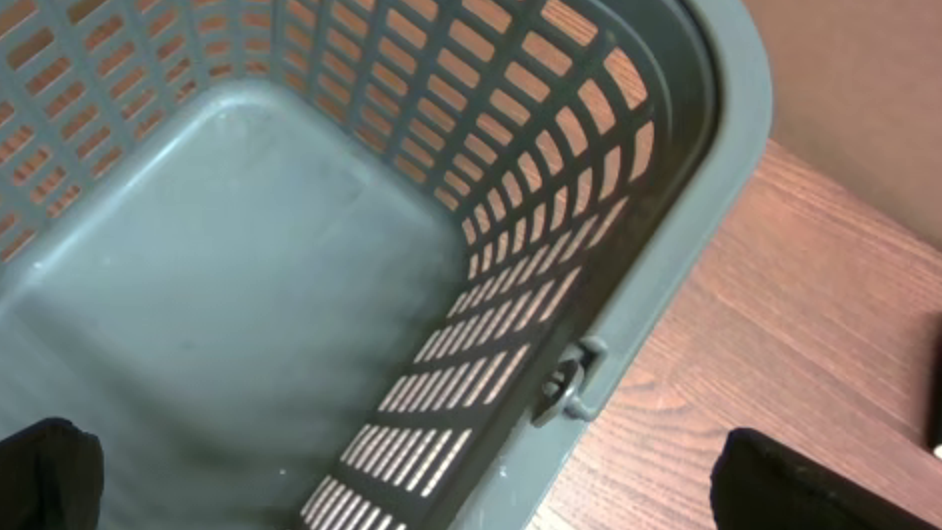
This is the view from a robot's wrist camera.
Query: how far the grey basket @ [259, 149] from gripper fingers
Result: 39.3cm
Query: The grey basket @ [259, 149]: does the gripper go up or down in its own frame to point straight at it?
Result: down
